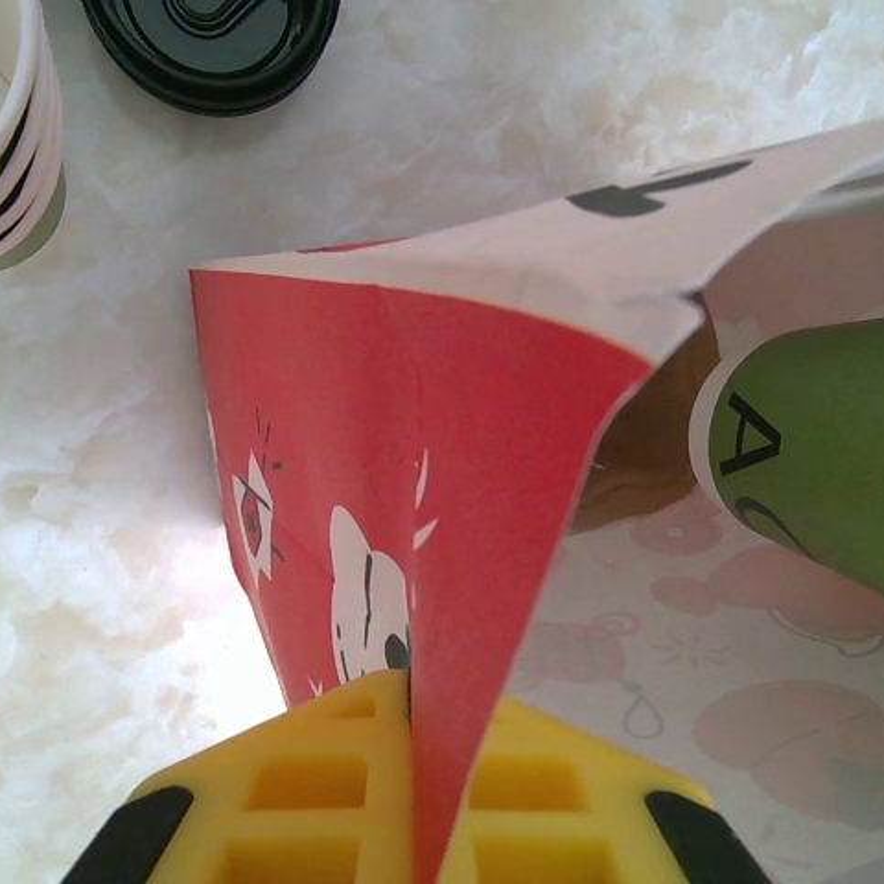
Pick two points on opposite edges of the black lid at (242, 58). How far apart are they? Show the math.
True span ≈ 7.2 cm
Edges: (113, 58), (319, 58)
Span in the image = 319 - 113 = 206 px
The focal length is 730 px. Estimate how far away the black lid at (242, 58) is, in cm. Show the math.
Depth = focal length · true span / span in the image = 730 · 7.2 / 206 = 25.5 cm
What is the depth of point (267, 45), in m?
0.27
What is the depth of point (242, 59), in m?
0.27
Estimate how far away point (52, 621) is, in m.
0.29
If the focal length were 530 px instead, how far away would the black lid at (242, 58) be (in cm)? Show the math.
Depth = focal length · true span / span in the image = 530 · 7.2 / 206 = 18.5 cm
